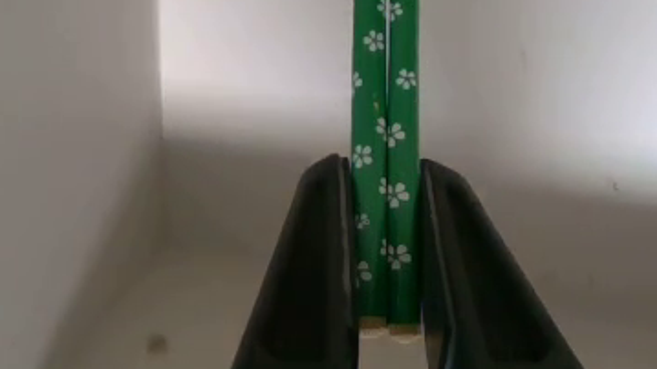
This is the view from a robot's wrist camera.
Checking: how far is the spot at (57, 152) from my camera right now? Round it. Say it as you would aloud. eight inches
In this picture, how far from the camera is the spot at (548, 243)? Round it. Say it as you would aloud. eleven inches
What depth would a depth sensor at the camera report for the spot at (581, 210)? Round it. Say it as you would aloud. eleven inches
